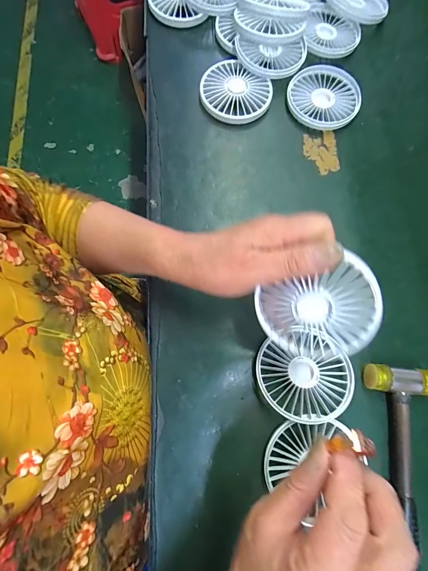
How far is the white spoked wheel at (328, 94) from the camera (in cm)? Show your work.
Edges: (286, 97), (361, 97)
Physical size ≈ 9.5 cm
Size in the image = 361 - 286 = 75 px
Focal length ≈ 300 px
Depth = focal length × physical size / size in the image = 300 × 9.5 / 75 = 38.0 cm
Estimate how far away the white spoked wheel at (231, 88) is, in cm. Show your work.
Edges: (199, 92), (272, 92)
Physical size ≈ 9.1 cm
Size in the image = 272 - 199 = 73 px
Depth = focal length × physical size / size in the image = 300 × 9.1 / 73 = 37.4 cm
